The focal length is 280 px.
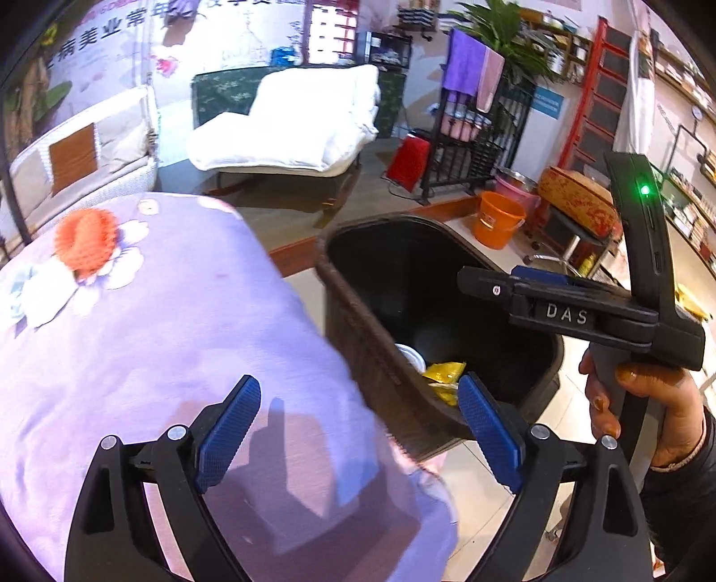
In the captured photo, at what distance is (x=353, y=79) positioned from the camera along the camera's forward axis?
4.216 feet

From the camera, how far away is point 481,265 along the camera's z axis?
334mm

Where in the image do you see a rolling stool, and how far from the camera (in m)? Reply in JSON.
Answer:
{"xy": [573, 223], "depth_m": 1.043}

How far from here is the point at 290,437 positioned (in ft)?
0.41

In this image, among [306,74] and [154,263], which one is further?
[306,74]

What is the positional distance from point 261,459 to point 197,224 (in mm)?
244

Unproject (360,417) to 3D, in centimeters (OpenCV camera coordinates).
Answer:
(0.1, 6.9, 15.1)

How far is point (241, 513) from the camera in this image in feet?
0.30

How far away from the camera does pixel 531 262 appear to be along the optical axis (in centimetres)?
141.0

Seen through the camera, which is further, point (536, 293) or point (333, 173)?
point (333, 173)

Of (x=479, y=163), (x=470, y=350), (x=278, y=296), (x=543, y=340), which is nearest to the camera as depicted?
(x=278, y=296)

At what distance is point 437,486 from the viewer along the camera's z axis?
0.531 ft

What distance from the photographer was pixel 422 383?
0.643 ft

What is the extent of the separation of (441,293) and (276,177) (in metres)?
1.42

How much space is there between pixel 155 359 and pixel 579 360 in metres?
1.44

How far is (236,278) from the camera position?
0.20 meters

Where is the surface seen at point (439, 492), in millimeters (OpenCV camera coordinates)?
(56, 136, 154)

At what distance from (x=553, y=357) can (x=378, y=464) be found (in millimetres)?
222
